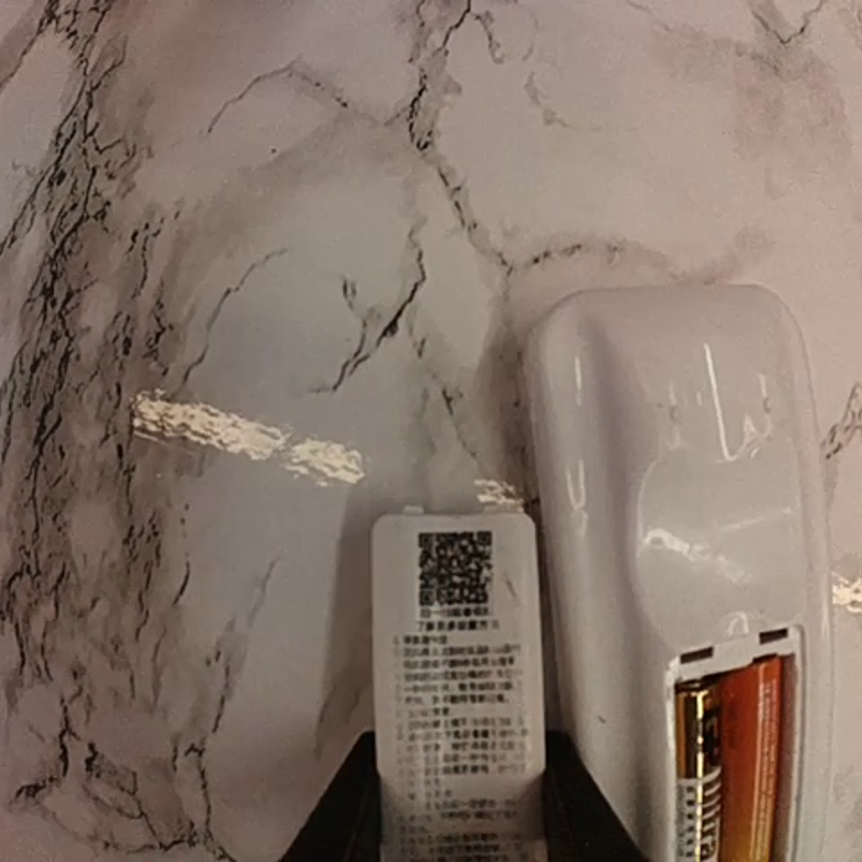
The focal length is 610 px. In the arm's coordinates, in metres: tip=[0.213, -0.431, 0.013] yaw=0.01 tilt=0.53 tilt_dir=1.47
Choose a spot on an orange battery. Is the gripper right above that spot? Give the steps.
Orange battery: pixel (751, 690)
Going straight down, the gripper lands at: (463, 758)
Gap right in the image ≈ 0.043 m
Gap up in the image ≈ 0.014 m
Image right, in the arm's axes = (cos(yaw), sin(yaw)) = (cos(0.01), sin(0.01)) = (1.000, 0.010)
Image up, in the arm's axes = (-sin(yaw), cos(yaw)) = (-0.010, 1.000)
Move = gap right × image right + gap up × image up = 0.043 × (1.000, 0.010) + 0.014 × (-0.010, 1.000) = (0.043, 0.014) m
Goal = tip + move = (0.213, -0.431) + (0.043, 0.014) = (0.256, -0.417) m
Distance to move = √(0.043² + 0.014²) = 0.045 m
Lined up (within 0.02 m)? 0.045 ≥ 0.02, so no
